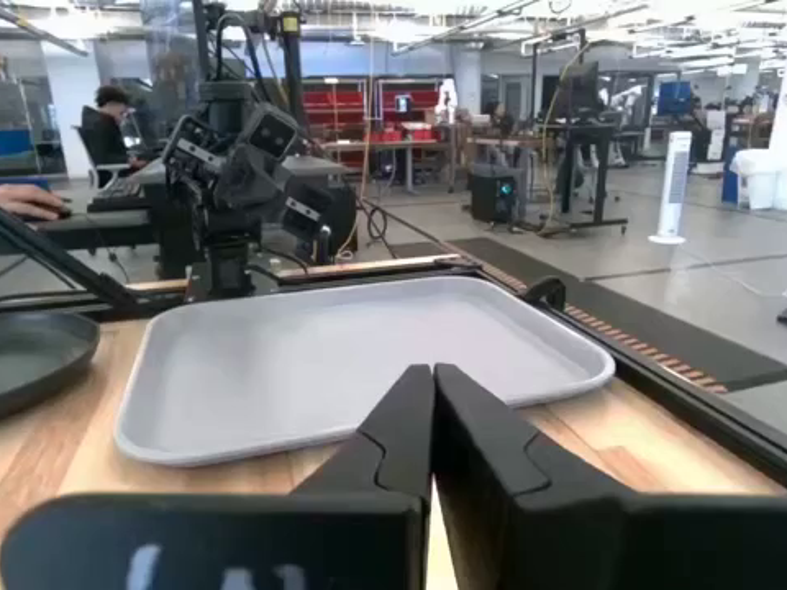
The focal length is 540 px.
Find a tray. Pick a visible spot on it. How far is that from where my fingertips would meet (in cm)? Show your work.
Where the fingertips would meet: pixel (433, 394), depth ≈ 10.9 cm
Tray: pixel (264, 371), depth ≈ 55.0 cm
Ahead = object depth − fingertip depth = 55.0 − 10.9 = 44.1 cm
Right of the fingertips ≈ -13.0 cm
Down from the fingertips ≈ 5.1 cm
Total distance = √(ahead² + right² + down²) = √(44.1² + (-13.0)² + 5.1²) = 46.3 cm
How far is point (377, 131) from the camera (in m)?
5.504
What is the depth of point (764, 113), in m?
5.254
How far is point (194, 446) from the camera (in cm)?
42.6
